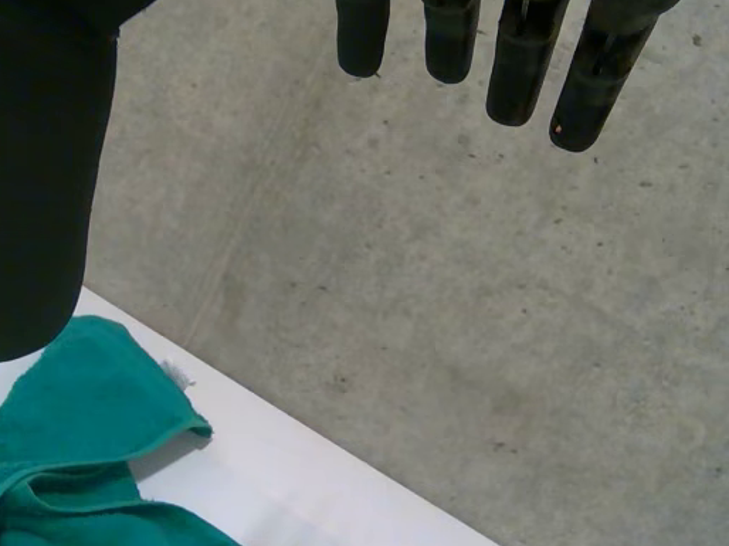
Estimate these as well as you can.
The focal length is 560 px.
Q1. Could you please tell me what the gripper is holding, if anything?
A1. Nothing; it appears empty.

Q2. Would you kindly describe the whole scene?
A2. Black robotic fingers reach in from the top of the view, with another large dark part at the upper left. Below them is a speckled grey concrete floor. At the lower left, a teal-green cloth lies crumpled on a white surface.

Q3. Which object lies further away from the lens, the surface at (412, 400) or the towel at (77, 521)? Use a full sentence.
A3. Of the surface at (412, 400) and the towel at (77, 521), the one with the larger depth is the surface at (412, 400).

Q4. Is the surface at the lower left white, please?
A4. Yes, the surface at the lower left is white.

